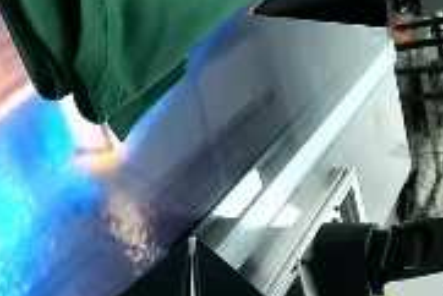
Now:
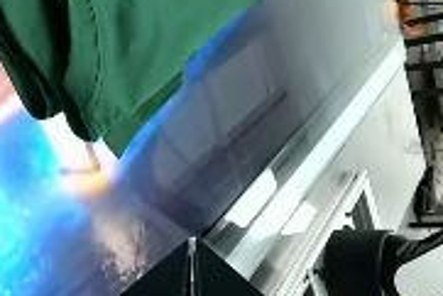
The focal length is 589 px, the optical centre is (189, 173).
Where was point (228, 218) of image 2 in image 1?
[222, 208]
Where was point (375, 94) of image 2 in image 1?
[365, 93]
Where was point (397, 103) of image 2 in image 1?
[386, 105]
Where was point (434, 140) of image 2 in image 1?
[419, 144]
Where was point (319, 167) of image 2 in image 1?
[309, 162]
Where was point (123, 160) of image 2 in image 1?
[126, 144]
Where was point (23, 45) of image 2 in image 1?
[32, 30]
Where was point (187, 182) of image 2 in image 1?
[183, 171]
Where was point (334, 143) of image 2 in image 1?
[324, 139]
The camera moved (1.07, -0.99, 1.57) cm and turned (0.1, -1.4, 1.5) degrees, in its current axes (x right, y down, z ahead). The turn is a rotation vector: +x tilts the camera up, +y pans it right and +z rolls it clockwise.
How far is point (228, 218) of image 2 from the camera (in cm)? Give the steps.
In image 1: (222, 208)
Lens distortion: small
Without the rotation = (222, 208) rotated by (-0.1, 1.4, -1.5) degrees = (237, 208)
Disparity in y = 208 − 218 = -10 px
Pixels from centre = 208 − 173 = 35 px
Depth = (focal length × move down − pixels from centre × move ahead) ÷ disparity = (589 × (-0.99) − 35 × 1.57) ÷ (-10) = (-583.11 − 54.95) ÷ (-10) = -638.06 ÷ (-10) = 63.8 cm
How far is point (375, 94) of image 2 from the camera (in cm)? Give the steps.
In image 1: (365, 93)
Lens distortion: small
Without the rotation = (365, 93) rotated by (-0.1, 1.4, -1.5) degrees = (379, 89)
Disparity in y = 89 − 94 = -5 px, too small to triangulate
Estimated depth ≈ 97.9 cm
